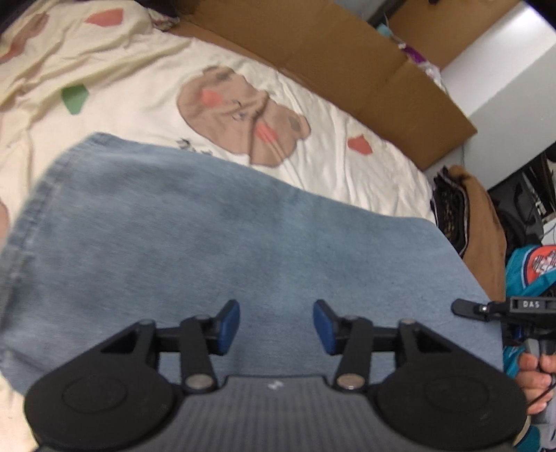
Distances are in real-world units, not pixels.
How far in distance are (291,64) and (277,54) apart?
0.139ft

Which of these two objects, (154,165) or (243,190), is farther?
(243,190)

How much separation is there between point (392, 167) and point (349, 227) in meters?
0.290

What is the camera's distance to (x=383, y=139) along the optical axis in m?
0.544

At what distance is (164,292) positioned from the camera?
171 millimetres

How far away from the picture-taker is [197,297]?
0.187m

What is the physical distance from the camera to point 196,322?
0.096 meters

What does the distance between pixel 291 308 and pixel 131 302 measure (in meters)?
0.134

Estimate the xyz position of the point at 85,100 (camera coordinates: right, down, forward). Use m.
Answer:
(-0.242, -0.187, 0.224)

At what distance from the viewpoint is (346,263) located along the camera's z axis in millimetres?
276

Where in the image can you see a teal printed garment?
(525, 267)

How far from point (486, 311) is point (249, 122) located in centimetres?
37.4

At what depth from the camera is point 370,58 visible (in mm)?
422

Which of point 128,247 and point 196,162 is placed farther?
point 196,162

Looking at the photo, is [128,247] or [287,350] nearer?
[128,247]

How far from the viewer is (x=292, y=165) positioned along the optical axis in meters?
0.336

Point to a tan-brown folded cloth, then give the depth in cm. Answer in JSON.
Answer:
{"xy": [483, 215], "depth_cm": 38.5}

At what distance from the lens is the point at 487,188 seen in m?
0.536

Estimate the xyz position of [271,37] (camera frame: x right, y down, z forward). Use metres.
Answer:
(-0.008, -0.488, 0.460)
